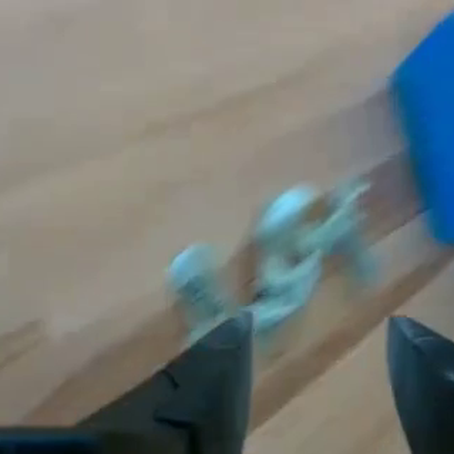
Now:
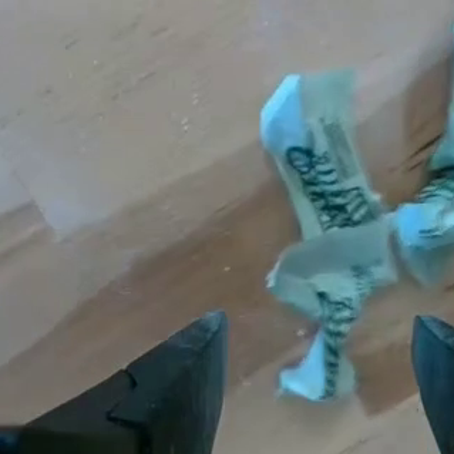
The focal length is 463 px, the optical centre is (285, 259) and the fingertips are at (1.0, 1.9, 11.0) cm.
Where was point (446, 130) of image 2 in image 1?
[256, 275]
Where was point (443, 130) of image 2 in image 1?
[254, 275]
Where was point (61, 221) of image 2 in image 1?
[54, 331]
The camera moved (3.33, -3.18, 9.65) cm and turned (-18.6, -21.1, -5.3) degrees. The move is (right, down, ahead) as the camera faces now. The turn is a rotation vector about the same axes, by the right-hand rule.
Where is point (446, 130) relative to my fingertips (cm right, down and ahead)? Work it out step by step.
Match in image 1: (256, 275)
Lens distortion: small, but the point shifts too little to triangulate reliably
Estimated depth ≈ 11.3 cm
Right of the camera = (x - centre x) * depth / focal length = (446 - 285) * 11.3 / 463 = 3.9 cm
Down from the camera = (y - centre y) * depth / focal length = (130 - 259) * 11.3 / 463 = -3.1 cm
From the fingertips = (right, down, depth) - fingertips = (3.9, -3.1, 11.3) - (1.0, 1.9, 11.0) = (2.9, -5.0, 0.3) cm
Between the fingers? no
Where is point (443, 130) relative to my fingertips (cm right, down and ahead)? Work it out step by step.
Match in image 1: (254, 275)
Lens distortion: small, but the point shifts too little to triangulate reliably
Estimated depth ≈ 12.3 cm
Right of the camera = (x - centre x) * depth / focal length = (443 - 285) * 12.3 / 463 = 4.2 cm
Down from the camera = (y - centre y) * depth / focal length = (130 - 259) * 12.3 / 463 = -3.4 cm
From the fingertips = (right, down, depth) - fingertips = (4.2, -3.4, 12.3) - (1.0, 1.9, 11.0) = (3.2, -5.3, 1.3) cm
Between the fingers? no
